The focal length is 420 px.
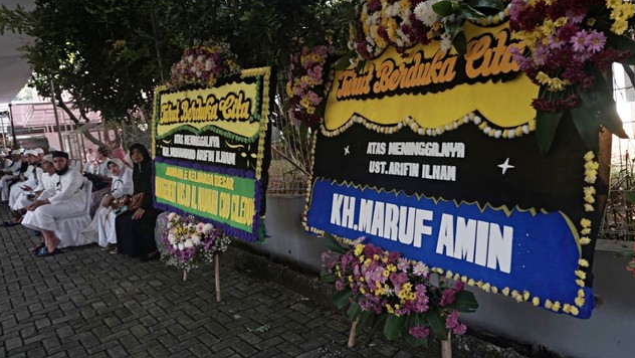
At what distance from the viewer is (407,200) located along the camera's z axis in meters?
2.51

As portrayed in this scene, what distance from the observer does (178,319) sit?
160 inches

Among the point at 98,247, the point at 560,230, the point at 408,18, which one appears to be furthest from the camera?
the point at 98,247

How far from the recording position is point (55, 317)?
170 inches

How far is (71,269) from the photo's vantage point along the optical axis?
5.94 m

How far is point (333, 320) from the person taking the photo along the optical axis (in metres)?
3.82

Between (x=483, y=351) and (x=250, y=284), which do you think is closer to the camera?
(x=483, y=351)

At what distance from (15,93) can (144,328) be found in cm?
1631

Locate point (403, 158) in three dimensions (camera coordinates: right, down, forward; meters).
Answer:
(0.52, -0.12, 2.54)

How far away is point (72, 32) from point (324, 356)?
4.15 metres

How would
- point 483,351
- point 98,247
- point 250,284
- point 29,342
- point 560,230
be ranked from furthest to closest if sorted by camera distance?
point 98,247 > point 250,284 > point 29,342 > point 483,351 > point 560,230

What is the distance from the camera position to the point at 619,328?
242cm

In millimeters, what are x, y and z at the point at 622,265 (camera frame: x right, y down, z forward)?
(1707, 486, 2355)

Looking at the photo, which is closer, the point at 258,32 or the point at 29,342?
the point at 258,32

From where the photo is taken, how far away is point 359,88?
2.87 meters

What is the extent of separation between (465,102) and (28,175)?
11.6m

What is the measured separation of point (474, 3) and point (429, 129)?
0.68 metres

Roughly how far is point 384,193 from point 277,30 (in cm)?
145

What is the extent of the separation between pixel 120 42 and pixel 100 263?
326cm

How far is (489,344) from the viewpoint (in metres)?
2.88

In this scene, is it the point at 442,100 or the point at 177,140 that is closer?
the point at 442,100

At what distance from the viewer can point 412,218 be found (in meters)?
2.49

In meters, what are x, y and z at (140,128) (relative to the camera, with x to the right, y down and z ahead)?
(-3.35, -0.96, 7.92)
